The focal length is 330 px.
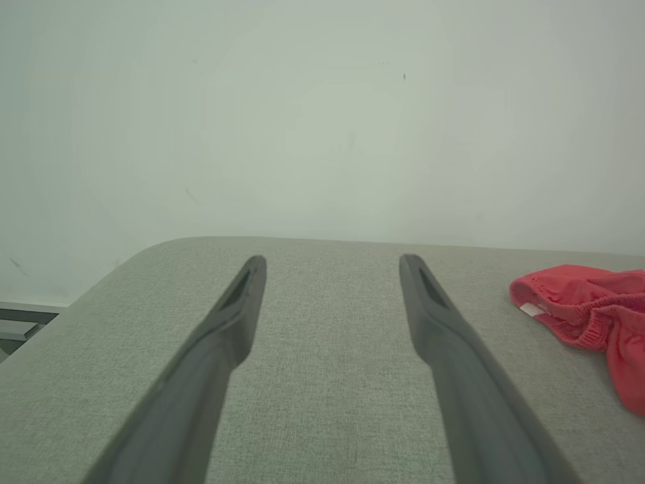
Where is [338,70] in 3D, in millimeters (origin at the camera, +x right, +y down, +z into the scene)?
(30, -300, 574)

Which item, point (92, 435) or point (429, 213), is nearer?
point (92, 435)

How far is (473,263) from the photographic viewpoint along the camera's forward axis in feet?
1.436

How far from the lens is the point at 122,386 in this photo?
25.7cm

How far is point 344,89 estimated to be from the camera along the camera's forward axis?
584mm

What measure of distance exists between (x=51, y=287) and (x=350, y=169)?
2.588 ft

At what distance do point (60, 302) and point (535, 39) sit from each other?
1169mm

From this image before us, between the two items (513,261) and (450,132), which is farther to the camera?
(450,132)

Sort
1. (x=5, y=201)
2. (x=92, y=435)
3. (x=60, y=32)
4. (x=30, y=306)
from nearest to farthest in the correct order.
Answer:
1. (x=92, y=435)
2. (x=60, y=32)
3. (x=5, y=201)
4. (x=30, y=306)

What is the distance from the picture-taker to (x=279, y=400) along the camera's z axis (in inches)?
9.60

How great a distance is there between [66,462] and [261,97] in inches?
22.54

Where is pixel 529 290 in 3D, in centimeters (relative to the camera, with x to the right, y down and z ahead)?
(21.6, 5.1, 32.7)

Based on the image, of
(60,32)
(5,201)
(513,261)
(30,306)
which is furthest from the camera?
(30,306)

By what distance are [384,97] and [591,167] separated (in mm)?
420

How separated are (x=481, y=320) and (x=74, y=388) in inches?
14.61

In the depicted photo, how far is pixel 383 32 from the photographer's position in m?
0.548

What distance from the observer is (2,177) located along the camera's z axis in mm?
691

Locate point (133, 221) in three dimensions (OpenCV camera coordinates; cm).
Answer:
(-41.0, -4.5, 70.9)

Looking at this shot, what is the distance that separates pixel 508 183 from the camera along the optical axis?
622mm

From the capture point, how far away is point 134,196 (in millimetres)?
688

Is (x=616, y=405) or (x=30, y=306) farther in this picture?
(x=30, y=306)

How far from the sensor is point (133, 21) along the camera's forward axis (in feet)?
1.860

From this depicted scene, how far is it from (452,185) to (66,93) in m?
0.762
